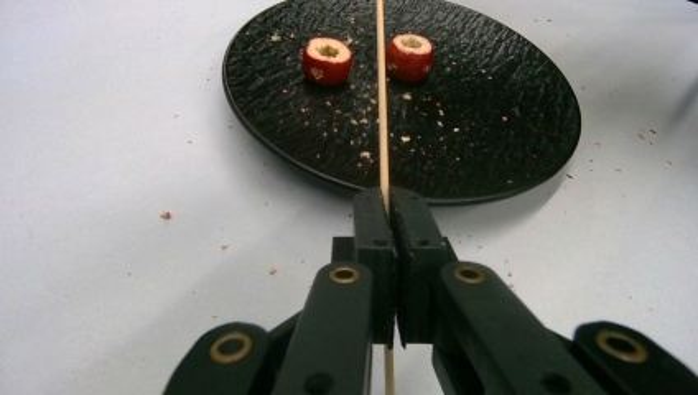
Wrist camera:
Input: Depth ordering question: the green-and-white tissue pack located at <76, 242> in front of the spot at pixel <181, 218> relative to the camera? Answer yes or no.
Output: Not in this picture.
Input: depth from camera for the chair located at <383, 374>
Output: Not in this picture.
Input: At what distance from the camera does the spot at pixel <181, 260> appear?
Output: 5.8 inches.
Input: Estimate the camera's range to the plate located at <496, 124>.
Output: 8.1 inches.
